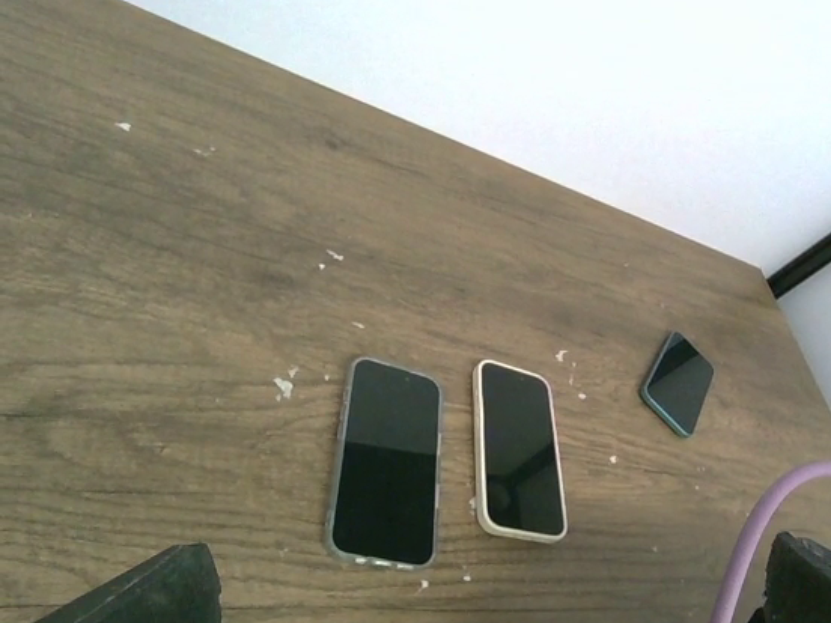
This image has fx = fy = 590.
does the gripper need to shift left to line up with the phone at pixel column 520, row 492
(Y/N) N.
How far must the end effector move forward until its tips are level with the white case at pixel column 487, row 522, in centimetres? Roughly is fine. 26cm.
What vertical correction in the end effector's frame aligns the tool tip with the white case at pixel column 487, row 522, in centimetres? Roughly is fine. 21cm down.
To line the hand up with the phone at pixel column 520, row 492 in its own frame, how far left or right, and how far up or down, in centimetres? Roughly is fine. 2cm right / 21cm down.
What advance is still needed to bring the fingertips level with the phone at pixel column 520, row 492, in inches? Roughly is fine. 12in.
